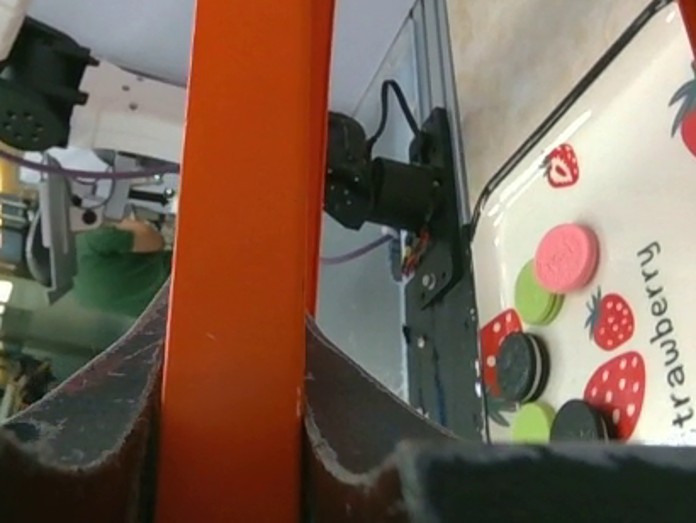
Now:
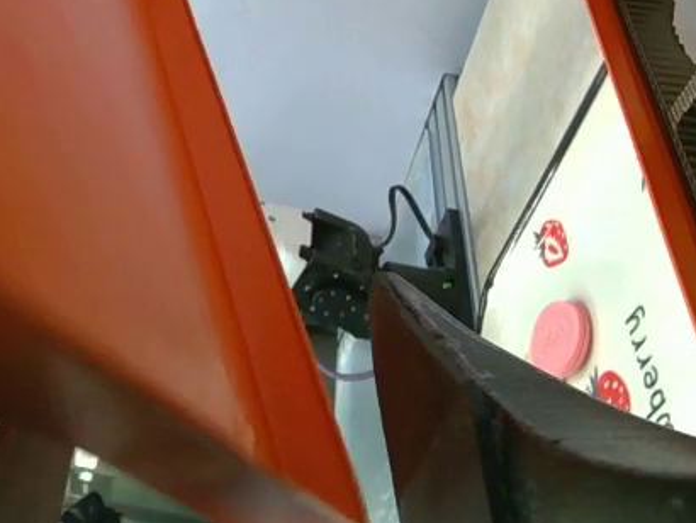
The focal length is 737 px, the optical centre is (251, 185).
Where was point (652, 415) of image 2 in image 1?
[657, 339]
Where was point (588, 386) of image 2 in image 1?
[588, 303]
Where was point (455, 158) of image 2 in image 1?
[445, 55]
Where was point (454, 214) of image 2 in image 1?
[441, 112]
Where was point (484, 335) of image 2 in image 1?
[479, 237]
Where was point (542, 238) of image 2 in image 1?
[550, 159]
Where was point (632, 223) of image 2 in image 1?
[656, 165]
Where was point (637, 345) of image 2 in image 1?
[648, 276]
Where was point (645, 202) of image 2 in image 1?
[674, 149]
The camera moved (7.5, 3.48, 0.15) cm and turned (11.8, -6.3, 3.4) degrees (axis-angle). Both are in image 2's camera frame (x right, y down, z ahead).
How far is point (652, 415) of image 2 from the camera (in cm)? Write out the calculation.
In image 1: (657, 339)
Lens distortion: small
Corrected for the turn = (657, 339) rotated by (-11.8, 6.3, -3.4) degrees = (818, 494)
Parallax in x = 818 - 652 = 166 px
Pixels from centre = 818 - 251 = 567 px
Depth = (focal length · move right - pixels from centre · move ahead) / parallax = (737 · 7.5 - 567 · 0.15) / 166 = (5527.5 - 85.05) / 166 = 5442.45 / 166 = 32.8 cm
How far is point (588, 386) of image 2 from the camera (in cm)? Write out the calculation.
In image 1: (588, 303)
Lens distortion: small
Corrected for the turn = (588, 303) rotated by (-11.8, 6.3, -3.4) degrees = (727, 453)
Parallax in x = 727 - 588 = 139 px
Pixels from centre = 727 - 251 = 476 px
Depth = (focal length · move right - pixels from centre · move ahead) / parallax = (737 · 7.5 - 476 · 0.15) / 139 = (5527.5 - 71.4) / 139 = 5456.1 / 139 = 39.3 cm
